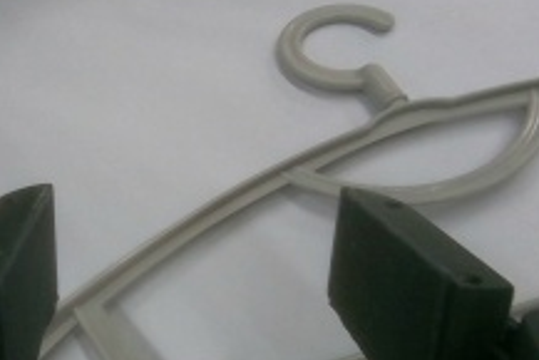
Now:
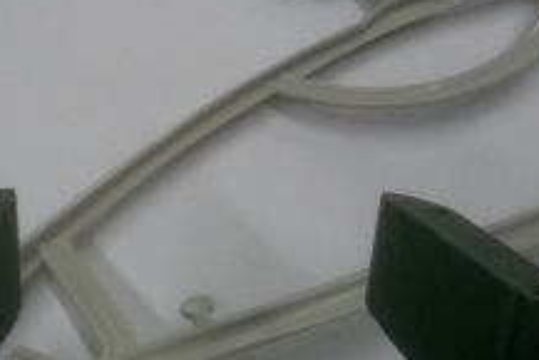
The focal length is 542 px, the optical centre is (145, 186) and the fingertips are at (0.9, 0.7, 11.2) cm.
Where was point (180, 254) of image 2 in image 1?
[201, 325]
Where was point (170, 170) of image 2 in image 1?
[194, 246]
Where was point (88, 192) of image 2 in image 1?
[121, 262]
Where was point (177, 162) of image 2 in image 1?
[201, 239]
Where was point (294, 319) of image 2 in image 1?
out of view
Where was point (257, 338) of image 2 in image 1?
out of view
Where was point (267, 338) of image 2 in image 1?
out of view
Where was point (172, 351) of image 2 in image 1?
out of view
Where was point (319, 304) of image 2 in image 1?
out of view
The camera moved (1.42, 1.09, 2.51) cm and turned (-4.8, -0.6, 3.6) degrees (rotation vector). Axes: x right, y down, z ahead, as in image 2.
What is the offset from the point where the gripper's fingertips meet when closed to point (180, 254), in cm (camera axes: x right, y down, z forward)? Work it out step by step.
In image 1: (201, 325)
Lens distortion: small
With the camera's turn undone = (201, 325) rotated by (4.8, 0.6, -3.6) degrees = (213, 274)
Parallax in x = 213 − 180 = 33 px
Pixels from centre = 213 − 145 = 68 px
Depth = (focal length × move right − pixels from centre × move ahead) ÷ parallax = (542 × 1.42 − 68 × 2.51) ÷ 33 = (769.64 − 170.68) ÷ 33 = 598.96 ÷ 33 = 18.2 cm
Right of the camera = (x − centre x) × depth ÷ focal length = (180 − 145) × 18.2 ÷ 542 = 1.2 cm
Down from the camera = (y − centre y) × depth ÷ focal length = (254 − 186) × 18.2 ÷ 542 = 2.3 cm
Offset = (right, down, depth) − fingertips = (1.2, 2.3, 18.2) − (0.9, 0.7, 11.2) = (0.3, 1.6, 7.0) cm
Between the fingers? no
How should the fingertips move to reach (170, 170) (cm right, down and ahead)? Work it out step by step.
In image 1: (194, 246)
Lens distortion: small
With the camera's turn undone = (194, 246) rotated by (4.8, 0.6, -3.6) degrees = (202, 197)
Parallax in x = 202 − 170 = 32 px
Pixels from centre = 202 − 145 = 57 px
Depth = (focal length × move right − pixels from centre × move ahead) ÷ parallax = (542 × 1.42 − 57 × 2.51) ÷ 32 = (769.64 − 143.07) ÷ 32 = 626.57 ÷ 32 = 19.6 cm
Right of the camera = (x − centre x) × depth ÷ focal length = (170 − 145) × 19.6 ÷ 542 = 0.9 cm
Down from the camera = (y − centre y) × depth ÷ focal length = (170 − 186) × 19.6 ÷ 542 = -0.6 cm
Offset = (right, down, depth) − fingertips = (0.9, -0.6, 19.6) − (0.9, 0.7, 11.2) = (0.0, -1.3, 8.4) cm
Between the fingers? no
